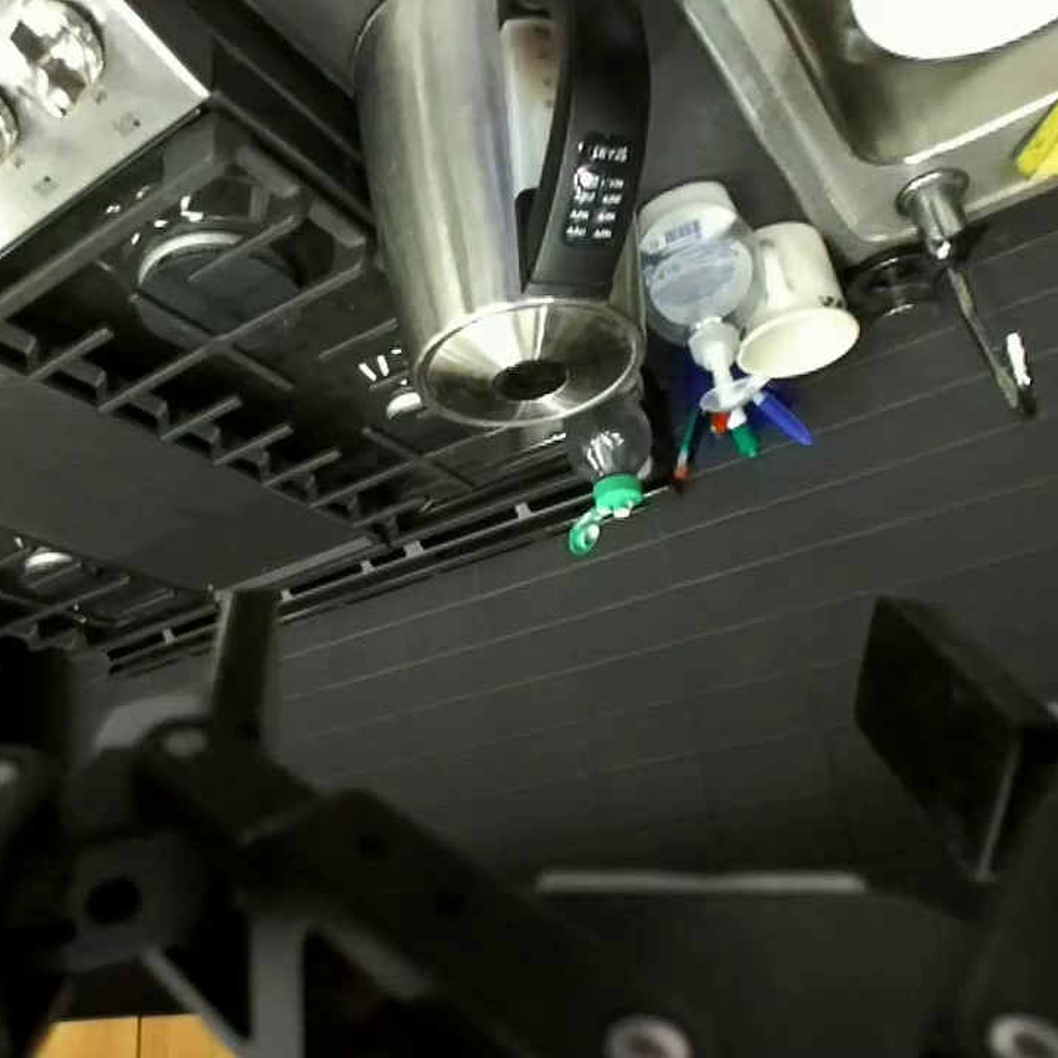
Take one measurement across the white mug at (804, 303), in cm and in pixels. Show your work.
Physical size ≈ 10.3 cm
Opposite edges: (794, 375), (816, 229)
Size in the image = √((816 − 794)² + (375 − 229)²) = 148 px
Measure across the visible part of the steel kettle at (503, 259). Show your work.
Physical size ≈ 18.1 cm
Opposite edges: (503, 59), (503, 425)
Size in the image = 425 − 59 = 366 px
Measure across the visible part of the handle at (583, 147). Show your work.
Physical size ≈ 4.1 cm
Opposite edges: (548, 143), (644, 154)
Size in the image = √((644 − 548)² + (154 − 143)²) = 97 px
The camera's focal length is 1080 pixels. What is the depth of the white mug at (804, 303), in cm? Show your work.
Distance from the camera = focal length × physical size ÷ size in the image = 1080 × 10.3 ÷ 148 = 75.2 cm
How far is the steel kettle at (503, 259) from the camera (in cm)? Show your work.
Distance from the camera = focal length × physical size ÷ size in the image = 1080 × 18.1 ÷ 366 = 53.4 cm
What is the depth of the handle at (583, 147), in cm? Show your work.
Distance from the camera = focal length × physical size ÷ size in the image = 1080 × 4.1 ÷ 97 = 45.6 cm
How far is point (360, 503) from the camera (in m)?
1.013
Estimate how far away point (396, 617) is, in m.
1.141
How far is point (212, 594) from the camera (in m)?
1.197
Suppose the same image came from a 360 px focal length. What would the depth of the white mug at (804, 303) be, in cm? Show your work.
Distance from the camera = focal length × physical size ÷ size in the image = 360 × 10.3 ÷ 148 = 25.1 cm
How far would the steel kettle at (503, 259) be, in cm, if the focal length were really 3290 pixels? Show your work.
Distance from the camera = focal length × physical size ÷ size in the image = 3290 × 18.1 ÷ 366 = 162.7 cm
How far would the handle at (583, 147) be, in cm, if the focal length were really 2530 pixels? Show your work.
Distance from the camera = focal length × physical size ÷ size in the image = 2530 × 4.1 ÷ 97 = 106.9 cm
